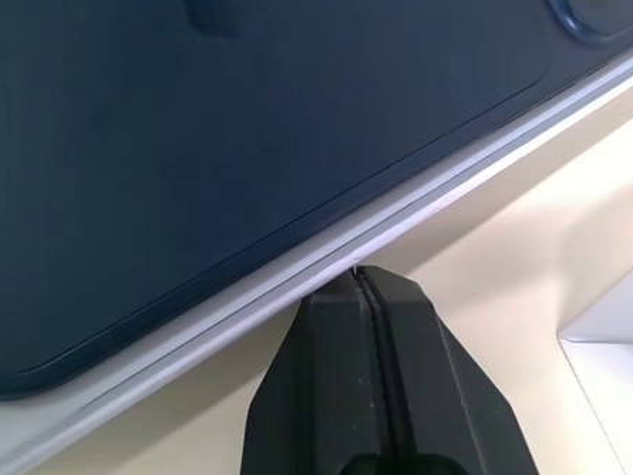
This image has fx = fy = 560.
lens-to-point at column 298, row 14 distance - 89 mm
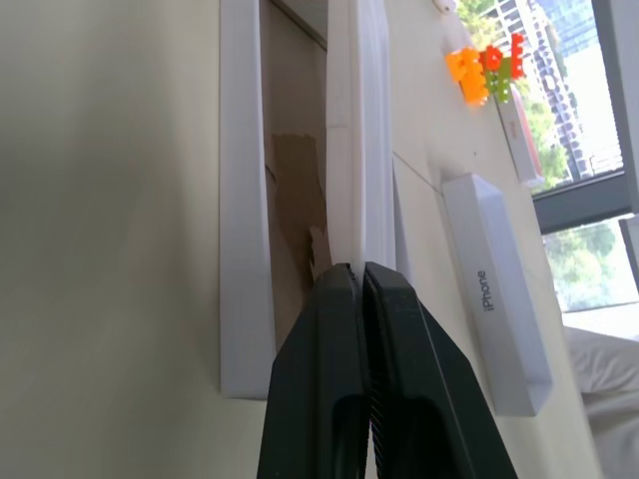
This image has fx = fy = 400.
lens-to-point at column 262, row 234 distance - 107 mm
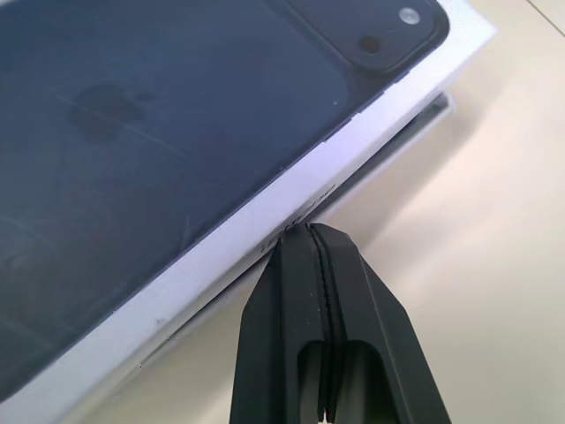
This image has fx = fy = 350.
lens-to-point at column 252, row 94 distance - 91 mm
